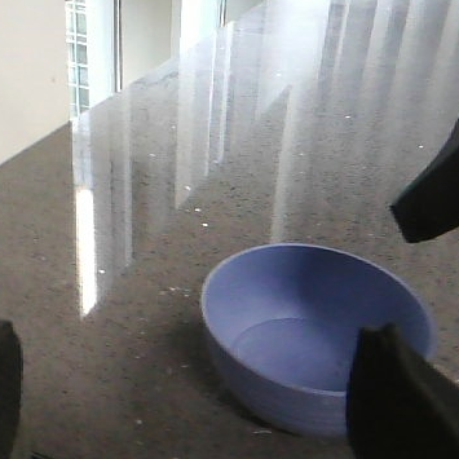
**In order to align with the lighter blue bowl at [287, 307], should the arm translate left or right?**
right

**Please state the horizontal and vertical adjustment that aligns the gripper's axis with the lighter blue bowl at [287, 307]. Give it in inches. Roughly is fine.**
right by 3 inches, down by 7 inches

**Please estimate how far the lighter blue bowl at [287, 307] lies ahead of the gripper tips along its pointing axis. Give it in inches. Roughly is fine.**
13 inches

